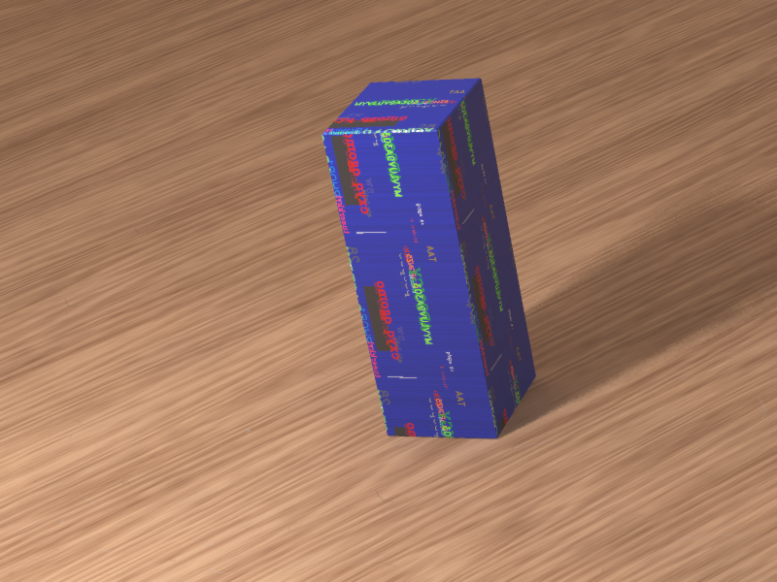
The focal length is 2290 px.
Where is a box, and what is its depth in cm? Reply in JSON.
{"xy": [431, 257], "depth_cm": 125.8}
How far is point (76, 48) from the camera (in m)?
2.096
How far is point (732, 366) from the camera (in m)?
1.325
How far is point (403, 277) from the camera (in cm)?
127.1
